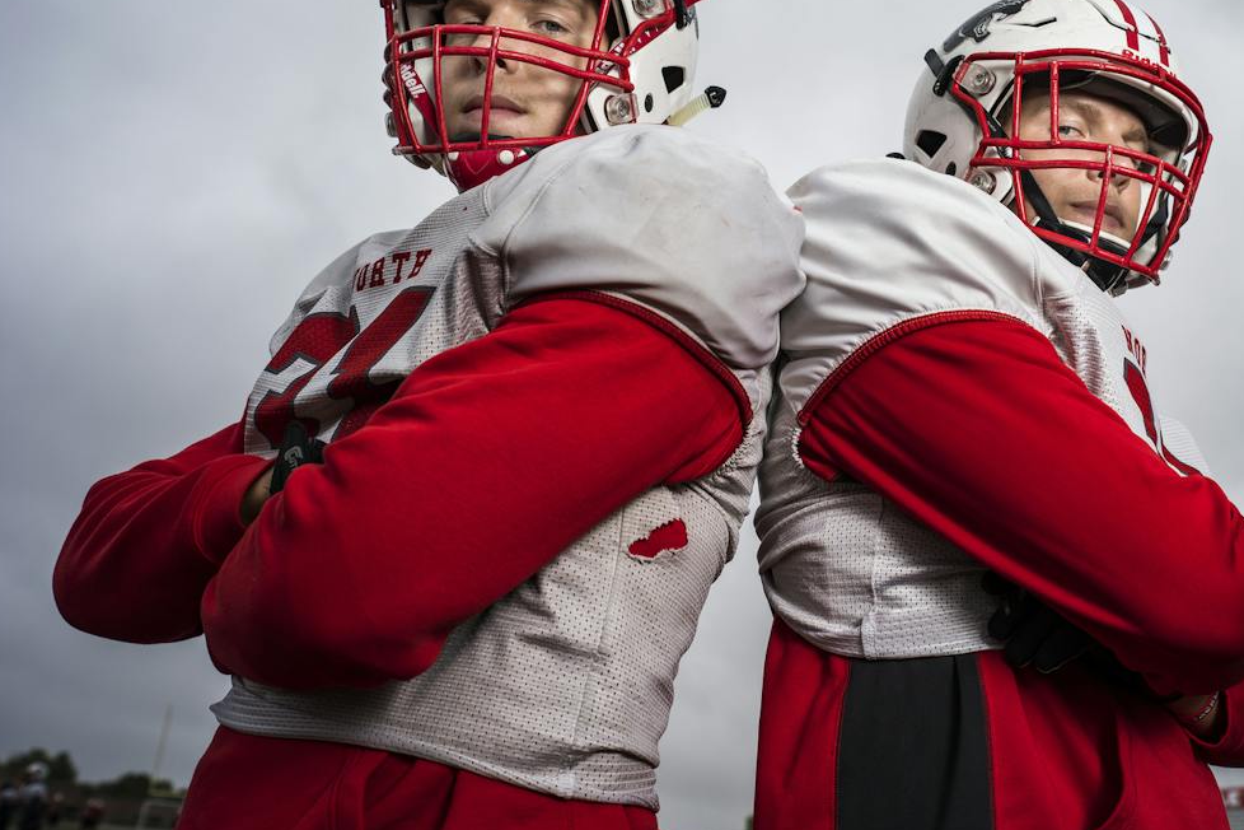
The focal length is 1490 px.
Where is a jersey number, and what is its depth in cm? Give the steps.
Pixel: (349, 368)
Edges: (256, 429), (431, 288)
Size in pixels = sqrt((431 - 256)^2 + (429 - 288)^2) = 225 px
Real size ≈ 17.4 cm
Distance = focal length * real size / size in pixels = 1490 * 17.4 / 225 = 115.2 cm
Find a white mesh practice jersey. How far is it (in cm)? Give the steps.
Pixel: (601, 590)
Edges: (486, 774), (611, 133)
Size in pixels = sqrt((611 - 486)^2 + (774 - 133)^2) = 653 px
Real size ≈ 48.3 cm
Distance = focal length * real size / size in pixels = 1490 * 48.3 / 653 = 110.2 cm
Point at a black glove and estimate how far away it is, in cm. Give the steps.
Pixel: (1053, 638)
Edges: (983, 587), (1165, 702)
Size in pixels = sqrt((1165 - 983)^2 + (702 - 587)^2) = 215 px
Real size ≈ 16.6 cm
Distance = focal length * real size / size in pixels = 1490 * 16.6 / 215 = 115.0 cm
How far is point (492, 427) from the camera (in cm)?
97.0
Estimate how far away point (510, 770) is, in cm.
101.7
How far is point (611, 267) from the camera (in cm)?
106.7
